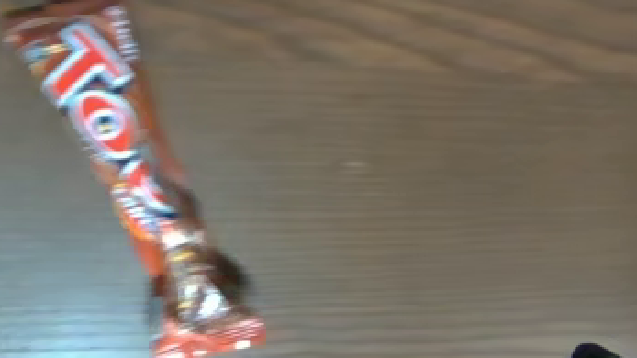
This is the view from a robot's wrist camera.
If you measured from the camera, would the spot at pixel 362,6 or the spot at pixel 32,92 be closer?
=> the spot at pixel 32,92
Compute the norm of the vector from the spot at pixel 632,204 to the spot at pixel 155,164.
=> 320 mm
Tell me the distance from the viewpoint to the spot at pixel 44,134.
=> 255 mm
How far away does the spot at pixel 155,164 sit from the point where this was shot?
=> 258 mm
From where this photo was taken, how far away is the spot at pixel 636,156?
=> 410 mm
